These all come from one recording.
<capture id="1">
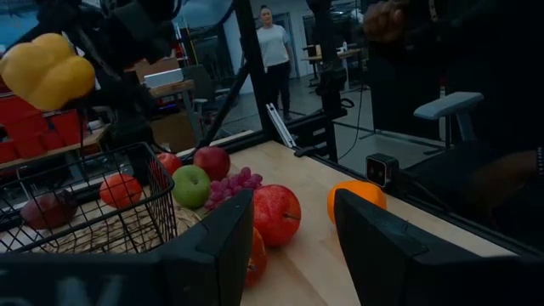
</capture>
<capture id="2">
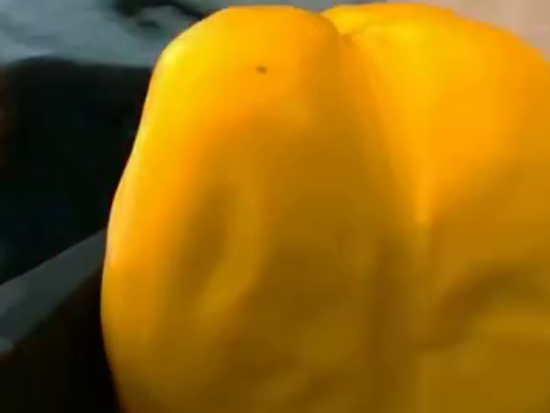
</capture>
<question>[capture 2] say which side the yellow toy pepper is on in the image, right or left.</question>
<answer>Right</answer>
